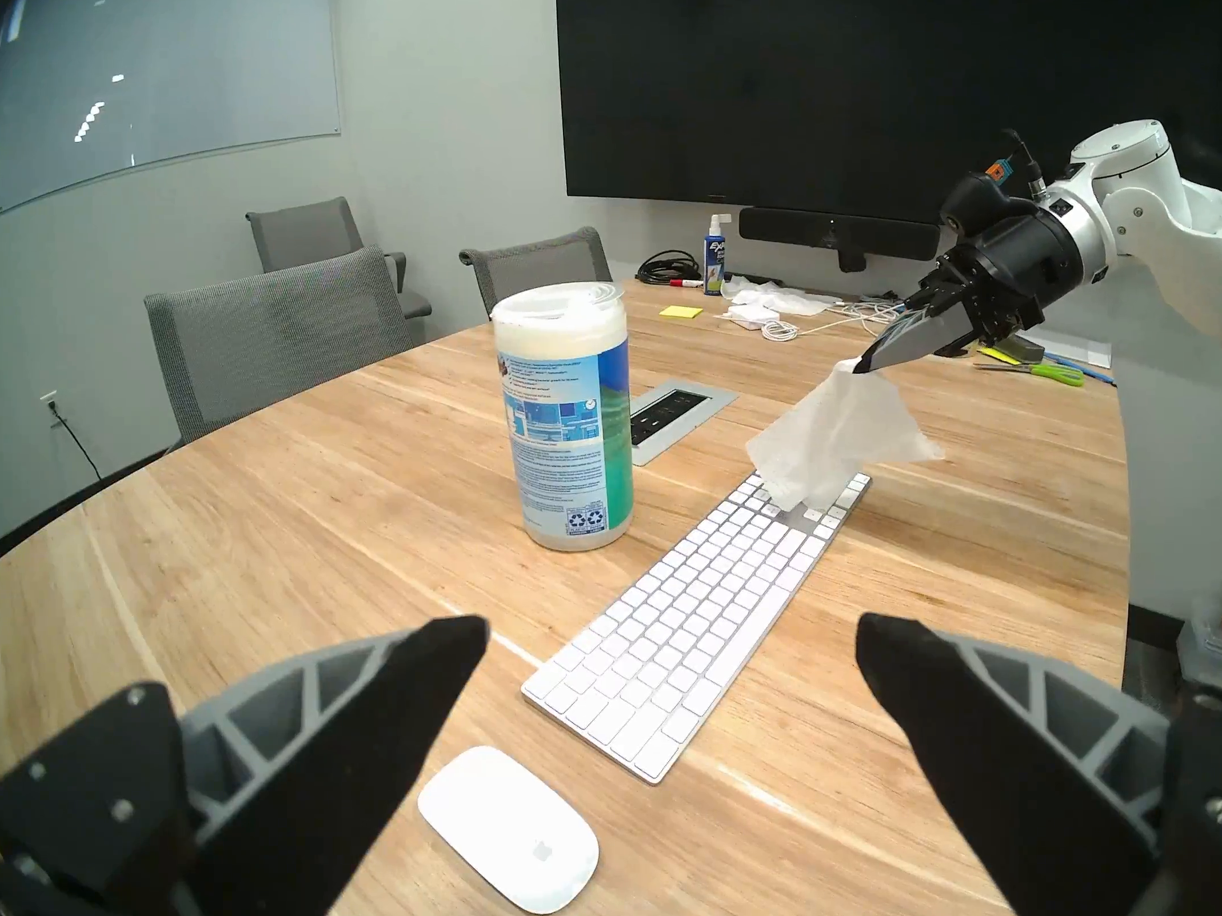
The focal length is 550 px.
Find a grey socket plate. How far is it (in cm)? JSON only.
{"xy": [718, 399], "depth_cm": 80.7}
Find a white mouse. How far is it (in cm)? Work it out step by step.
Location: (494, 812)
Edges: (474, 868), (549, 788)
Size in the image = sqrt((549 - 474)^2 + (868 - 788)^2) = 110 px
Physical size ≈ 5.6 cm
Distance from the camera = focal length * physical size / size in the image = 550 * 5.6 / 110 = 28.0 cm
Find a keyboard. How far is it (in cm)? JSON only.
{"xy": [652, 667], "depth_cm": 38.6}
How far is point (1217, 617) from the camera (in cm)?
117.6
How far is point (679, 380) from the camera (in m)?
0.860
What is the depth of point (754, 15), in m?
1.098
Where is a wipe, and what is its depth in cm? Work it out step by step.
Location: (850, 423)
Edges: (770, 497), (902, 401)
Size in the image = sqrt((902 - 770)^2 + (497 - 401)^2) = 163 px
Physical size ≈ 14.2 cm
Distance from the camera = focal length * physical size / size in the image = 550 * 14.2 / 163 = 47.9 cm
